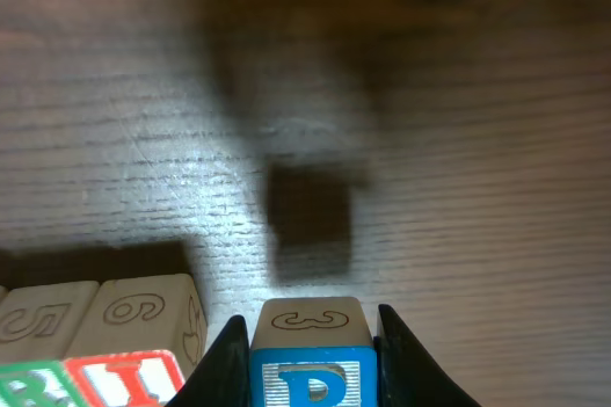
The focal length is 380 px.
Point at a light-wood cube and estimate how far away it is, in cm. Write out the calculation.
Position in the image: (136, 349)
Endpoints: (69, 349), (204, 342)
Size in pixels = √((204 - 69)² + (349 - 342)²) = 135 px
True size ≈ 3.9 cm
Distance from the camera = focal length · true size / size in pixels = 380 · 3.9 / 135 = 11.0 cm
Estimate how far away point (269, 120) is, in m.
0.099
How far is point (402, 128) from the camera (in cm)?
10.2
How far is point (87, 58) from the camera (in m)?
0.088
